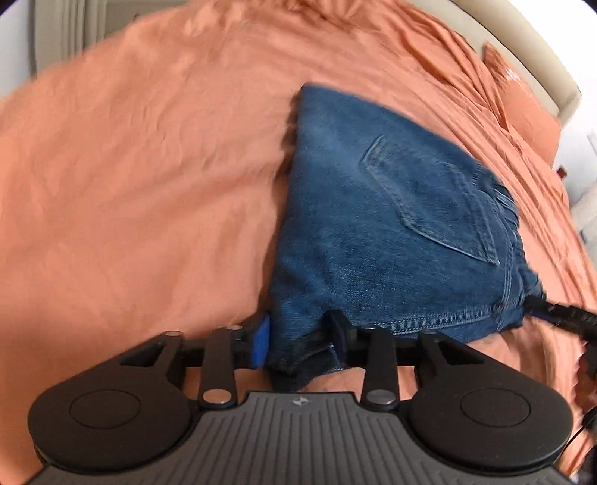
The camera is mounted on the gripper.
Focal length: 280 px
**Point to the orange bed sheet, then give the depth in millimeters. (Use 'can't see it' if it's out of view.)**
(130,186), 140 mm

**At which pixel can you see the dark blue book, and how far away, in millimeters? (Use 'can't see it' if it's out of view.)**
can't see it

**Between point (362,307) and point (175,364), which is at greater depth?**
point (362,307)

